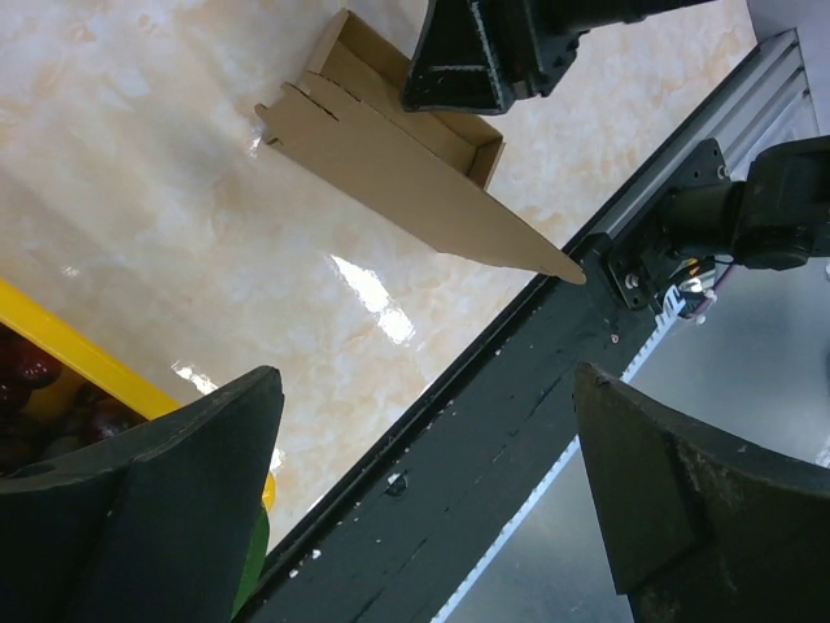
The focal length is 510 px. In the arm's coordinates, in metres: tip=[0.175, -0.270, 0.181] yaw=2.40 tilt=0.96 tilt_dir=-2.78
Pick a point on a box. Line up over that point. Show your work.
Box: at (353, 68)
Where the gripper would land: (271, 334)
Offset right in the picture ~ 0.050 m
Offset up in the picture ~ 0.158 m
Picture right, in the arm's axes = (cos(yaw), sin(yaw)) = (cos(2.40), sin(2.40)) = (-0.737, 0.675)
Picture up, in the arm's axes = (-sin(yaw), cos(yaw)) = (-0.675, -0.737)
Move = offset right * picture right + offset up * picture up = 0.050 * (-0.737, 0.675) + 0.158 * (-0.675, -0.737) = (-0.144, -0.083) m
New position = tip + move = (0.175, -0.270) + (-0.144, -0.083) = (0.031, -0.353) m
Distance to move = sqrt((-0.144)**2 + (-0.083)**2) = 0.166 m
Lined up already (within 0.02 m)? 0.166 >= 0.02, so no
